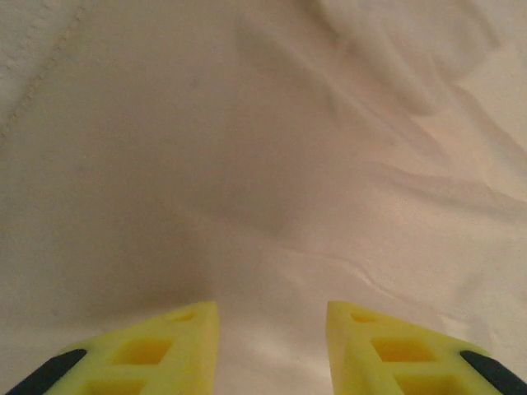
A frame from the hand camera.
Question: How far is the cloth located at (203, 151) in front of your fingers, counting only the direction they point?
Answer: 1.0 inches.

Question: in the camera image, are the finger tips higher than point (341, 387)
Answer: Yes.

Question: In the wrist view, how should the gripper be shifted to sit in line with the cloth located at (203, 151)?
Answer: 0.8 inches to the left, 1.7 inches up.

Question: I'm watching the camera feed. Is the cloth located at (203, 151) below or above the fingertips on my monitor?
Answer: Above.

